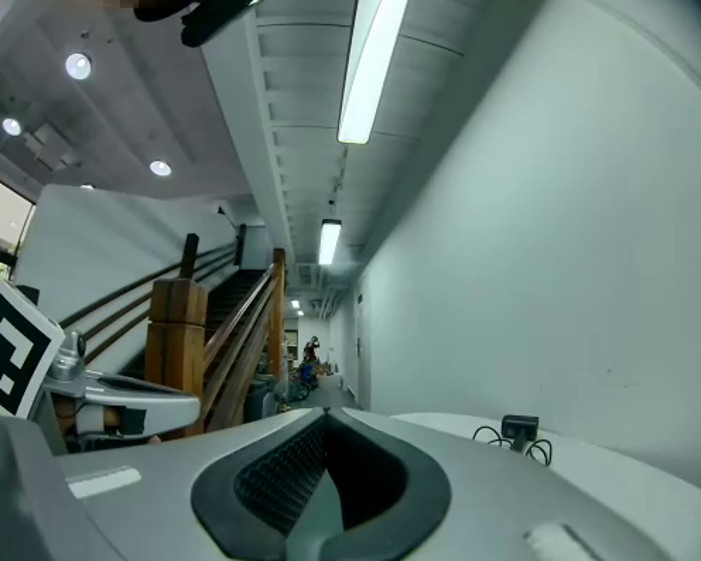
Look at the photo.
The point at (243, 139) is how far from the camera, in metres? The depth of the point at (243, 139) is 1.187 metres.
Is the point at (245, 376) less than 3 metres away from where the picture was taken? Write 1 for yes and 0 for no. 1
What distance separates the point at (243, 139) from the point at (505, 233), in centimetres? The point at (243, 139) and the point at (505, 233) are 156.1 centimetres apart.
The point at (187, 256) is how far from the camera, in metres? Along the camera's viewing axis, the point at (187, 256) is 2.523 metres out.
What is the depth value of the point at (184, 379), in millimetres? Measured from the camera, the point at (184, 379) is 511 millimetres away.
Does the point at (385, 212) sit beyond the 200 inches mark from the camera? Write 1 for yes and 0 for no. 0
